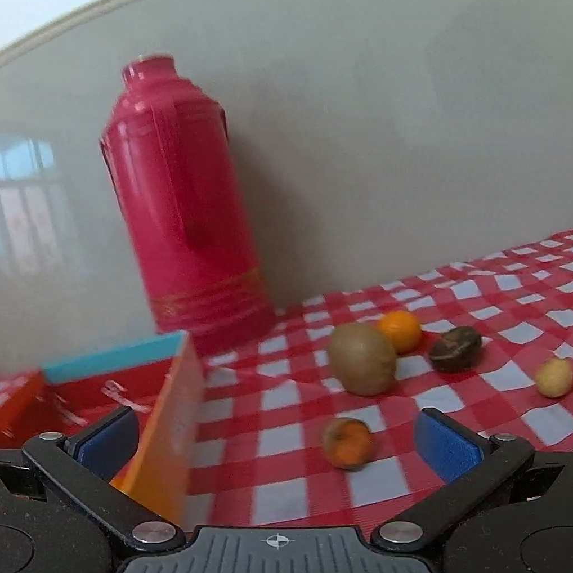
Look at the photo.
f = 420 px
the box near [142, 381] distance from viewpoint (cm): 38.7
the kiwi near [361, 353] est. width (cm): 4.9
the kiwi near [361, 353] z-depth (cm): 28.8
viewer distance to the orange near [401, 328] (cm): 34.8
